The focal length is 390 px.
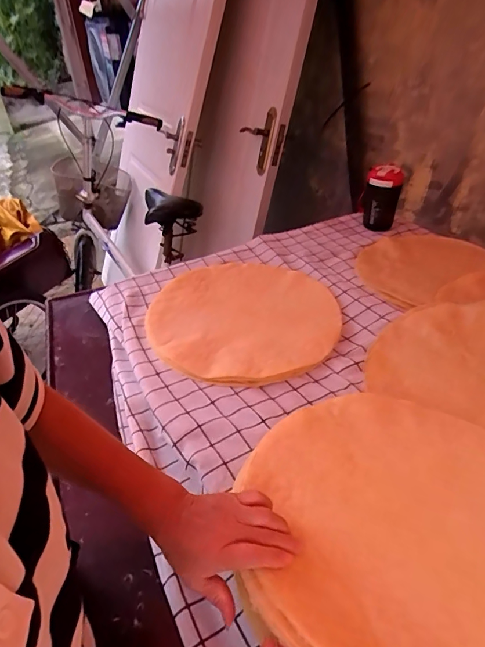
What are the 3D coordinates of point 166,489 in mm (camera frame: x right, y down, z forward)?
(-81, 176, 418)

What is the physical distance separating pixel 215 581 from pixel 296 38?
49.06 inches

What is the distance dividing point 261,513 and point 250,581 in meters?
0.058

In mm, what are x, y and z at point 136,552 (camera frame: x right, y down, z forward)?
(-126, 273, 471)

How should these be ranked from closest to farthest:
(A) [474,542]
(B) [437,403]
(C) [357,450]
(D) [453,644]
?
(D) [453,644]
(A) [474,542]
(C) [357,450]
(B) [437,403]

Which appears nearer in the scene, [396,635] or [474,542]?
[396,635]

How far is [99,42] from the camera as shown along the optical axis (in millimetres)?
2235

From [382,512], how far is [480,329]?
0.381 m

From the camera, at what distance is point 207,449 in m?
0.533

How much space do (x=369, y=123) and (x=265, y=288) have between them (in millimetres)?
767

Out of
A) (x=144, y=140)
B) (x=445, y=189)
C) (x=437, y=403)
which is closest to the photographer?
(x=437, y=403)

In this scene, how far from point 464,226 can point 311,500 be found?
0.907 metres

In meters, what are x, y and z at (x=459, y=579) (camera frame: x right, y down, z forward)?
(0.215, 0.253, 0.391)

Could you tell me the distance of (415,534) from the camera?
1.408 feet

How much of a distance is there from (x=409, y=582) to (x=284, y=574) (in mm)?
131

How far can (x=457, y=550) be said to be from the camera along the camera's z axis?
41.3 centimetres

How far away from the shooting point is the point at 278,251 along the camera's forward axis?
95.5 centimetres

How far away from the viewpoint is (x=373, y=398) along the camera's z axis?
570 millimetres

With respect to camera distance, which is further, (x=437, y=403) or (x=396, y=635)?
(x=437, y=403)

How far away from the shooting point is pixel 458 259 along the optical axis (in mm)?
875

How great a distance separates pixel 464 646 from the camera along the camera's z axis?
13.65 inches

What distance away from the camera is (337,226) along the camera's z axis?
1053 millimetres

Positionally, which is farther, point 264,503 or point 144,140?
point 144,140
